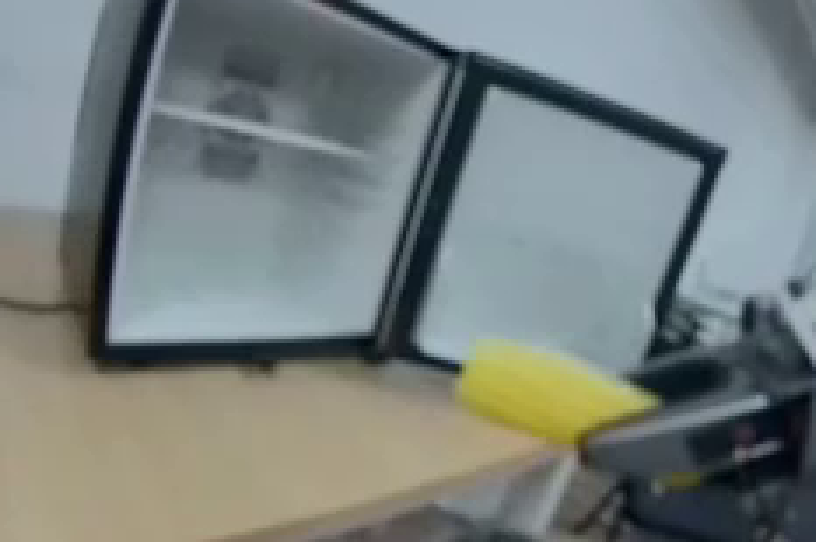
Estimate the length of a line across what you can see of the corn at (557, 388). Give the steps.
Actual size ~ 4.8 cm
Opposite edges: (538, 439), (569, 357)
Size in pixels = sqrt((569 - 538)**2 + (439 - 357)**2) = 88 px
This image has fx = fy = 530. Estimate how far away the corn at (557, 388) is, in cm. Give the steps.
Depth = focal length * actual size / size in pixels = 530 * 4.8 / 88 = 28.9 cm
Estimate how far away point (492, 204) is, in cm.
73.9
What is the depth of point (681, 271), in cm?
79.4
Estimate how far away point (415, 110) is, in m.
0.74
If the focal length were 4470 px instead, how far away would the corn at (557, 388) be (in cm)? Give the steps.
Depth = focal length * actual size / size in pixels = 4470 * 4.8 / 88 = 243.8 cm
